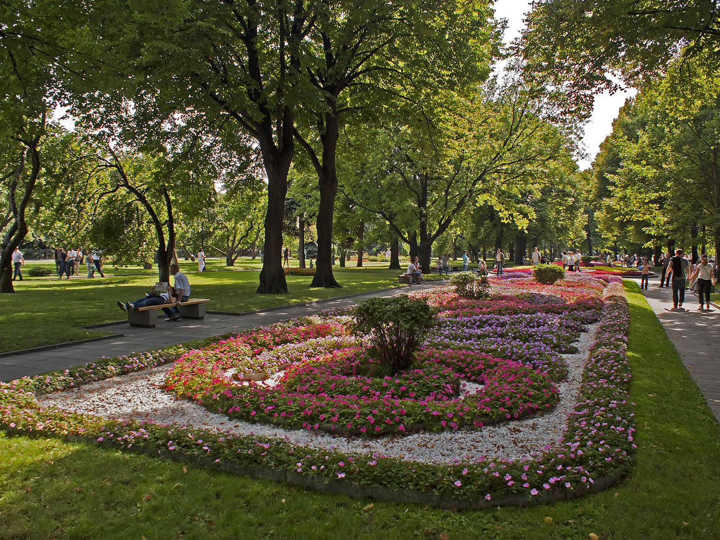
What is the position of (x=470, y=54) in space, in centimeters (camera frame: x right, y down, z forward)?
(413, -807, 1835)

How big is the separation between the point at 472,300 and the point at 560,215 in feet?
129

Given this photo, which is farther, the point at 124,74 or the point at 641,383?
the point at 124,74

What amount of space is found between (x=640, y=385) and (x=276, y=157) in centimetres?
1563

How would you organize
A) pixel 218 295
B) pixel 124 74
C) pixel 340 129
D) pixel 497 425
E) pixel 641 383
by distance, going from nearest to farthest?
pixel 497 425 < pixel 641 383 < pixel 124 74 < pixel 218 295 < pixel 340 129

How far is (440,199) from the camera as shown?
3513 centimetres

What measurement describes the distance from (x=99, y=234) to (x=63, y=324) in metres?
14.5

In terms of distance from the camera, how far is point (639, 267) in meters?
48.1

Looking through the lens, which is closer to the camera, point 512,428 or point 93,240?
point 512,428

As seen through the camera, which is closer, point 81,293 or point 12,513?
point 12,513

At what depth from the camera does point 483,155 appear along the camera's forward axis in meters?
32.8

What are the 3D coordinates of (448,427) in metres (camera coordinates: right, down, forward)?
(0.99, 1.77, 5.50)

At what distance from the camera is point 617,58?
1423 cm

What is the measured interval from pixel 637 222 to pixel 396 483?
46.0 m

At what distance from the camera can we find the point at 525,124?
32.5 metres

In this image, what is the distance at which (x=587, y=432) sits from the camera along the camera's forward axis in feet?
16.4

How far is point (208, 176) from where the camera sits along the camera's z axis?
900 inches

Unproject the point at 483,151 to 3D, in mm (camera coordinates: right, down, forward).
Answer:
(8142, -7814, 32454)

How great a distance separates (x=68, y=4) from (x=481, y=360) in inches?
356

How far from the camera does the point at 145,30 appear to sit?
47.3 ft

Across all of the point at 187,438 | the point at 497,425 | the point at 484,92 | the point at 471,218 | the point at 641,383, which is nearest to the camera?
the point at 187,438

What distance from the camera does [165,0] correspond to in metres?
7.76

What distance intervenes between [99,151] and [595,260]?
2839 inches
